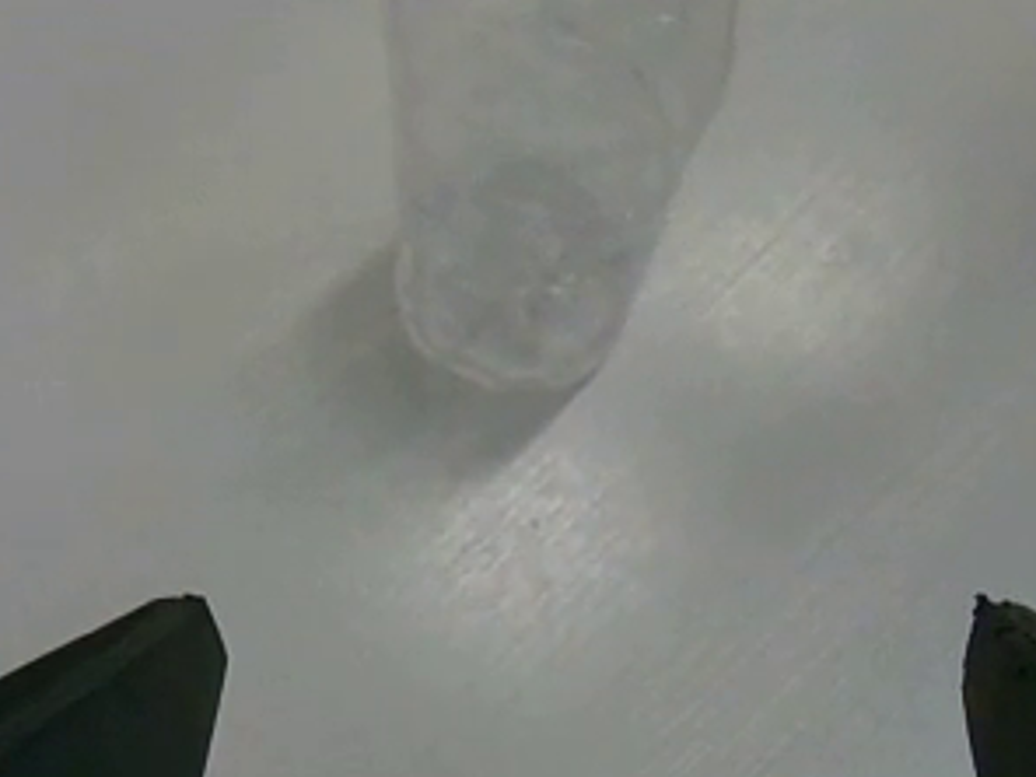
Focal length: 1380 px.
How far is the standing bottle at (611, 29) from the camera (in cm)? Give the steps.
Physical size ≈ 6.0 cm
Edges: (385, 6), (733, 42)
Size in pixels = √((733 − 385)² + (42 − 6)²) = 350 px
Distance = focal length × physical size ÷ size in pixels = 1380 × 6.0 ÷ 350 = 23.7 cm
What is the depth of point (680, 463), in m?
0.375
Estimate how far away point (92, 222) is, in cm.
36.1
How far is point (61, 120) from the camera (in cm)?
36.6
